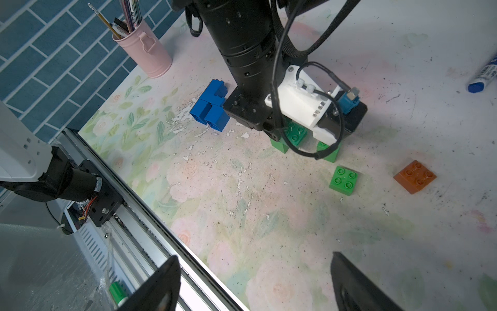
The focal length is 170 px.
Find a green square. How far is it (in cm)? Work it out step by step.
Position in the image: (342, 184)
Endpoints: (339, 191), (348, 169)
Size in pixels = sqrt((348 - 339)**2 + (191 - 169)**2) = 24 px
True size ~ 3.5 cm
Depth = focal length * true size / size in pixels = 170 * 3.5 / 24 = 24.8 cm
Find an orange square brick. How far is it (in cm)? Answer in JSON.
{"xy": [415, 177], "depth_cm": 24.1}
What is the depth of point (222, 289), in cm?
27.8
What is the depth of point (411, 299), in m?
0.212
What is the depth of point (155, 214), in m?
0.362
